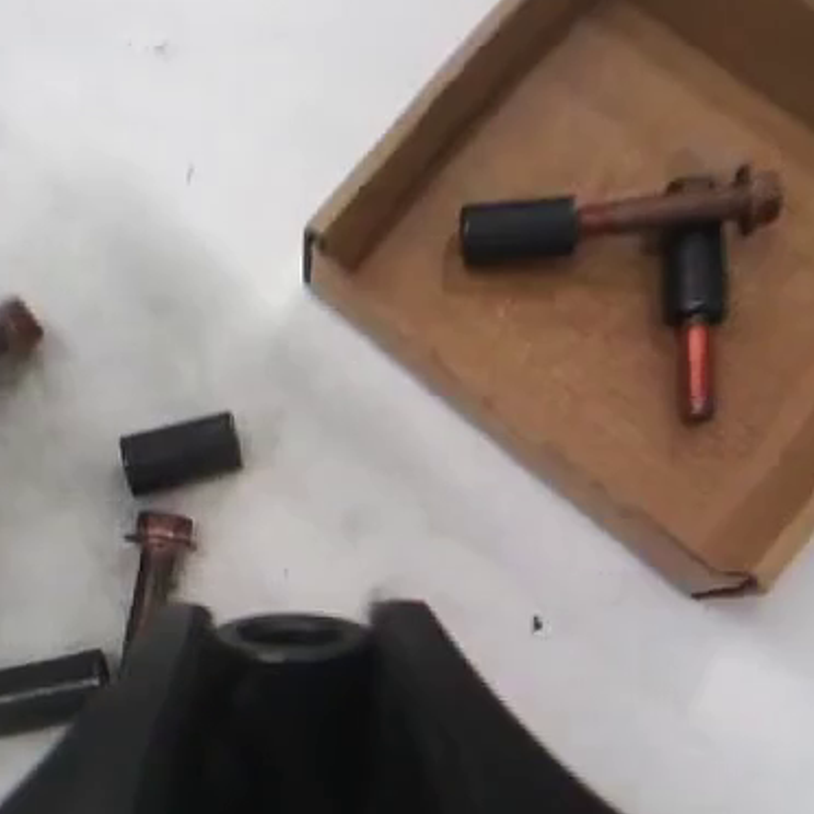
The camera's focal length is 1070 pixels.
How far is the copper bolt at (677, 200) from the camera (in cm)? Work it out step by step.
Real size ≈ 5.0 cm
Endpoints: (606, 202), (782, 199)
Apparent size = √((782 - 606)² + (202 - 199)²) = 176 px
Depth = focal length · real size / apparent size = 1070 · 5.0 / 176 = 30.4 cm
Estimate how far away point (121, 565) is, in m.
0.315
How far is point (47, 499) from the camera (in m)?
0.320
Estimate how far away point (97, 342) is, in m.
0.332
